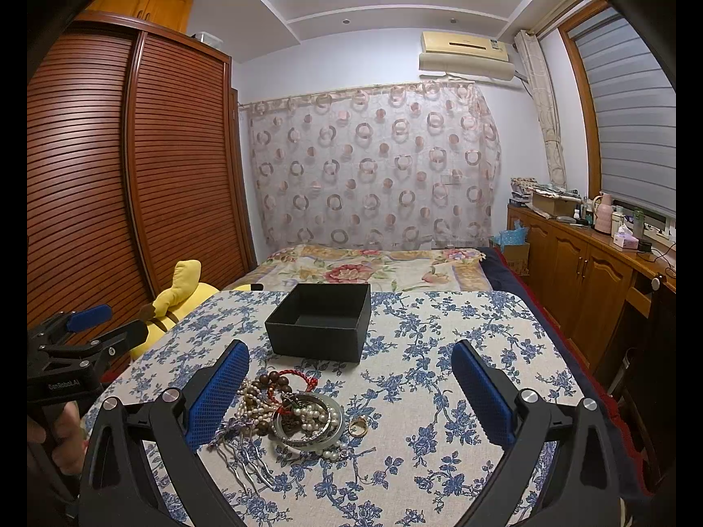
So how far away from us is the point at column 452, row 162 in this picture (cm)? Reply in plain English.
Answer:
About 188.6 cm from the camera.
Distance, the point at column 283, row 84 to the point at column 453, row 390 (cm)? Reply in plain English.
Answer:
Just about 266.5 cm.
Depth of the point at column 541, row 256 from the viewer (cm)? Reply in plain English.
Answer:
That's 141.0 cm.
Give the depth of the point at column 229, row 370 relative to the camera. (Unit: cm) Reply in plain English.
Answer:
9.2 cm, roughly.
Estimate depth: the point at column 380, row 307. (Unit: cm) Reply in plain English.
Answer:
44.4 cm.
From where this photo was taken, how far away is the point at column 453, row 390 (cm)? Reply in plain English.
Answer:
Maybe 25.2 cm.
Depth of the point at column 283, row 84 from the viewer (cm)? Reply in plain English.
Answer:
185.9 cm or so.
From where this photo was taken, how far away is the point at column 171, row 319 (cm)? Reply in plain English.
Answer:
I'd say 61.4 cm.
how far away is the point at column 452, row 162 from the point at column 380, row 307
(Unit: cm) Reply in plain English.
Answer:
roughly 195.4 cm
